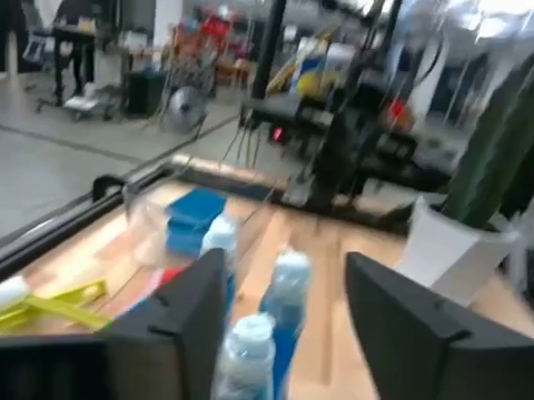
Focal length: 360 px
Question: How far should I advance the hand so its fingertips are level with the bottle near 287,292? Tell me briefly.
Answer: Around 0.143 metres forward.

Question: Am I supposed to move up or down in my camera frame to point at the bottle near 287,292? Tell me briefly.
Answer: Down, in the image.

